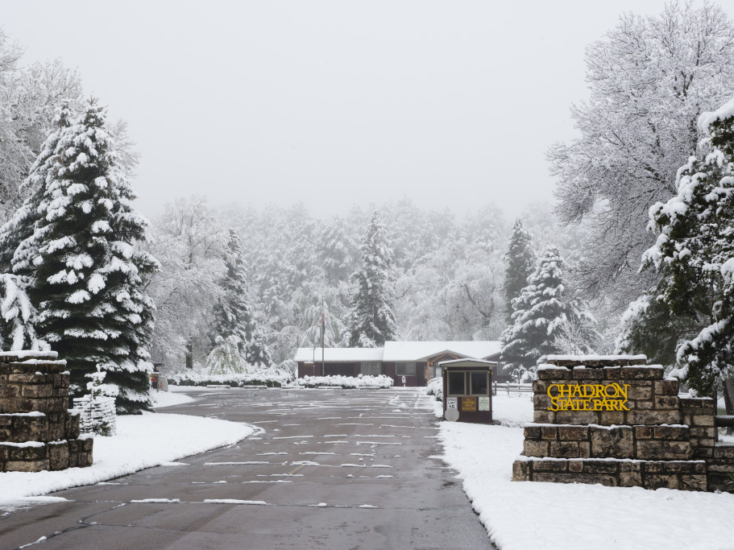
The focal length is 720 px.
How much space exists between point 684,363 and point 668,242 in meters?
5.22

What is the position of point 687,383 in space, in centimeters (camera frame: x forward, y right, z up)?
(1297, 576, -195)

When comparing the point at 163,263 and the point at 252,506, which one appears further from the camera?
the point at 163,263

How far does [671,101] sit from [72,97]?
27140 mm

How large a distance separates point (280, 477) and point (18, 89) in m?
23.3

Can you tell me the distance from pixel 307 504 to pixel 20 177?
26.1 m

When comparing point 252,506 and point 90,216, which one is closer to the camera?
point 252,506

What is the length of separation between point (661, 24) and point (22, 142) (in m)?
25.4

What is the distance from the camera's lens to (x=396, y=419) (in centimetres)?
2958

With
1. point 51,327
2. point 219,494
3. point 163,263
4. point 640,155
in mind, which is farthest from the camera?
point 163,263

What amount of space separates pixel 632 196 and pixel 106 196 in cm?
2136

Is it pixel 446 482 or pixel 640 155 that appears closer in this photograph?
pixel 446 482

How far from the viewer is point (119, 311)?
29.9 meters

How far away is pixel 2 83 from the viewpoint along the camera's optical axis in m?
29.3

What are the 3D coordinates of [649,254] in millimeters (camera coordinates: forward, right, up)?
(17770, 6956, 495)

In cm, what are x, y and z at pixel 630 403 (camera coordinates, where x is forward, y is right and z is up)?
(1214, 443, -215)

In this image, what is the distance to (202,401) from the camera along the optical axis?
43.4 meters

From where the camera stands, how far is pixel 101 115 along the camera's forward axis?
103 feet

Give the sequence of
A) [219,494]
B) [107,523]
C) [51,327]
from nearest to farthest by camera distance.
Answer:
[107,523] → [219,494] → [51,327]

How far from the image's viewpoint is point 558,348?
55.4 meters

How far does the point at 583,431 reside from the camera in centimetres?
1219

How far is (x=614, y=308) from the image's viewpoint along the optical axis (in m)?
24.7

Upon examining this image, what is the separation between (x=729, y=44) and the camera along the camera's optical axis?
2223cm
